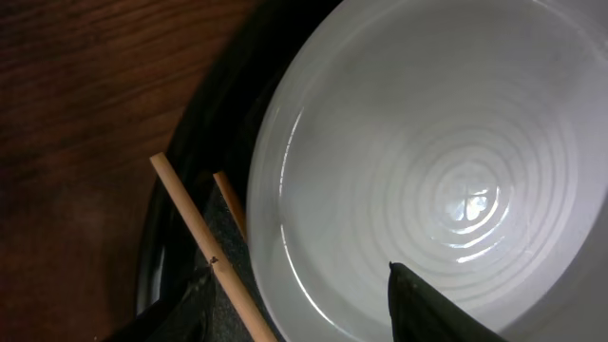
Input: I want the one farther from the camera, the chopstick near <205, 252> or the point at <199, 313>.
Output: chopstick near <205, 252>
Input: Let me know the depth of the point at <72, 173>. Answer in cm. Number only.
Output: 11.8
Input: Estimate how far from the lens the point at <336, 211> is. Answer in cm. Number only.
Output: 13.1
